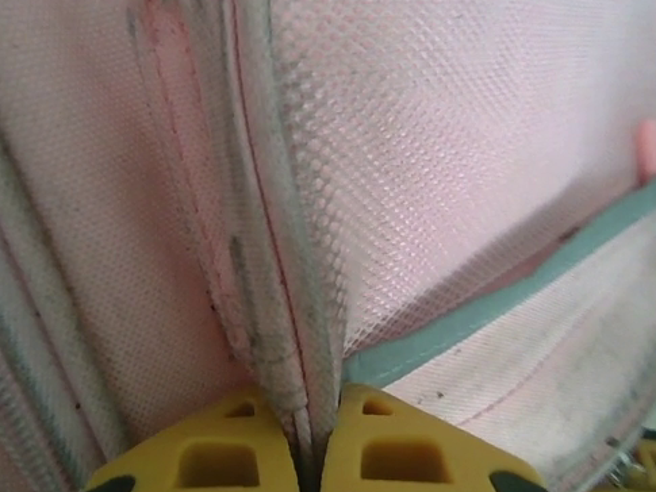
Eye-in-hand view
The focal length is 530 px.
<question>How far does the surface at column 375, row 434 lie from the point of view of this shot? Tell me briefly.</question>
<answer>The estimated depth of the surface at column 375, row 434 from the camera is 0.074 m.</answer>
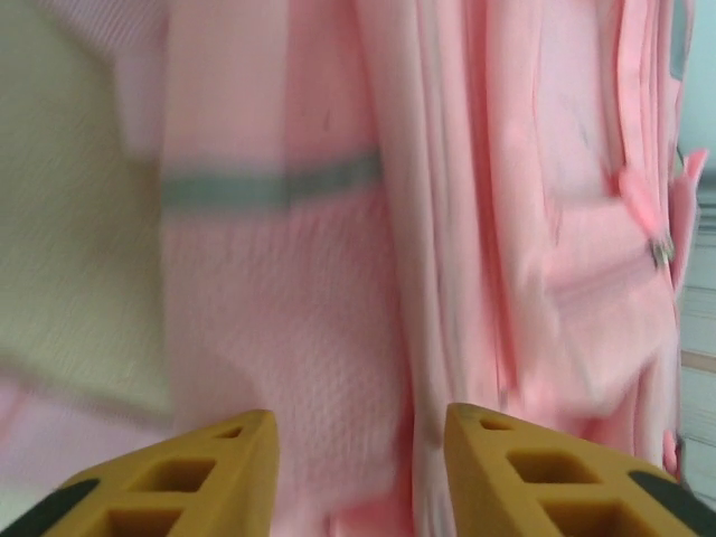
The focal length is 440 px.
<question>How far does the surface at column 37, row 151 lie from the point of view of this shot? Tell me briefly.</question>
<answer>The estimated depth of the surface at column 37, row 151 from the camera is 0.107 m.</answer>
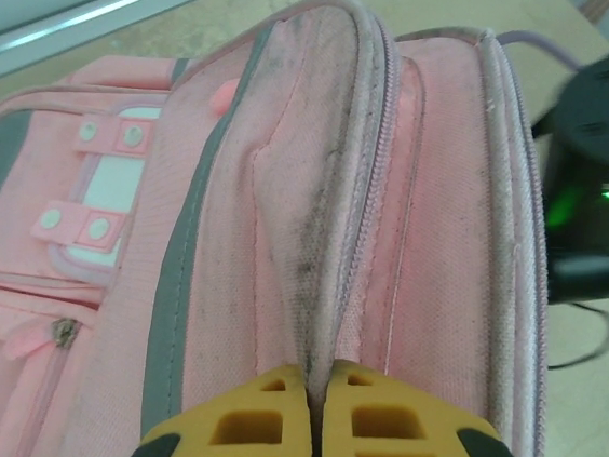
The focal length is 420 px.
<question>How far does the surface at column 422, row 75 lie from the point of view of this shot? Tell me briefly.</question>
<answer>The estimated depth of the surface at column 422, row 75 from the camera is 0.125 m.</answer>
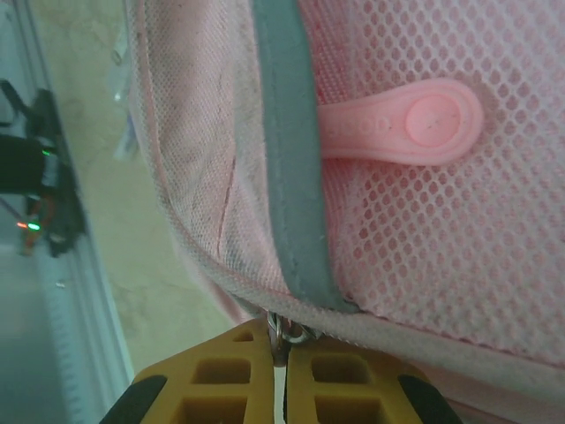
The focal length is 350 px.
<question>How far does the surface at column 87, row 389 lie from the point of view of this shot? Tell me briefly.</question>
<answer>The estimated depth of the surface at column 87, row 389 from the camera is 0.331 m.</answer>
